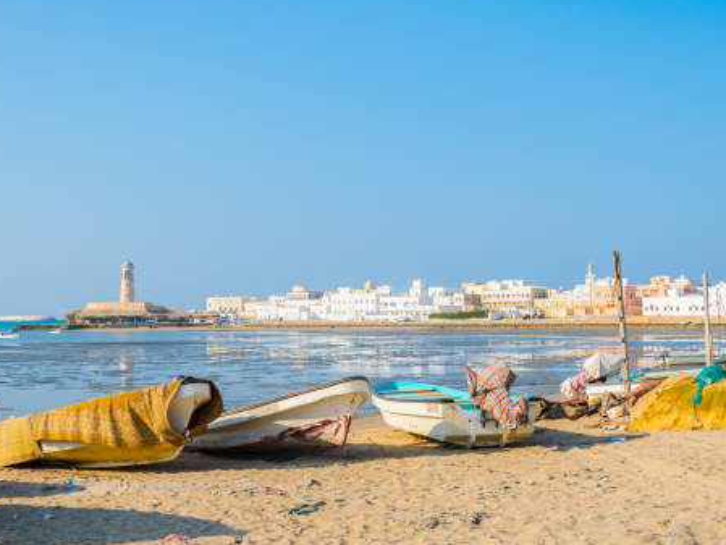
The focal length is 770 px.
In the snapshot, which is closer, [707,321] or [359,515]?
[359,515]

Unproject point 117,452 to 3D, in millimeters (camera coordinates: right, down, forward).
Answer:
(-3202, 2343, 10267)

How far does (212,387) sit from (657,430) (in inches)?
297

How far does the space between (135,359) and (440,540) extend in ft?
121

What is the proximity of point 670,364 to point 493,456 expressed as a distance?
15.1 meters

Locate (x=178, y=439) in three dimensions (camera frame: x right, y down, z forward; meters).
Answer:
(-2.38, 2.16, 10.14)

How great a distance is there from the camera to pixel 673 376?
15.5m

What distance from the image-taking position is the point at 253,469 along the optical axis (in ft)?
34.6

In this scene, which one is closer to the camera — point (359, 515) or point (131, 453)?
point (359, 515)

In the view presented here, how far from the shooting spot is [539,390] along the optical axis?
2229 centimetres

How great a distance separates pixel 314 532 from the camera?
6.99 m

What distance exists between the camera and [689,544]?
6.39m

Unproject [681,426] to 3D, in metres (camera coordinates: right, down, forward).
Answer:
(5.40, 2.61, 12.94)

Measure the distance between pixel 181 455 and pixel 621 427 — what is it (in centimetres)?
767

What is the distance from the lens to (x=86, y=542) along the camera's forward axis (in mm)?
6635

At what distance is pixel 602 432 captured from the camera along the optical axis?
1337cm

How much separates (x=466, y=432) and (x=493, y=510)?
12.9ft

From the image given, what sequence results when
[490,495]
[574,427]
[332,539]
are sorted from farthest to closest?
[574,427] > [490,495] > [332,539]

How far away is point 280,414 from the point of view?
11.5 meters

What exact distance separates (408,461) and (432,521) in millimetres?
3798

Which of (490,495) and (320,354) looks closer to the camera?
(490,495)

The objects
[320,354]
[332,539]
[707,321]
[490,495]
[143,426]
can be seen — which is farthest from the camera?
[320,354]

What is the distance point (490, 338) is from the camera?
64300 millimetres
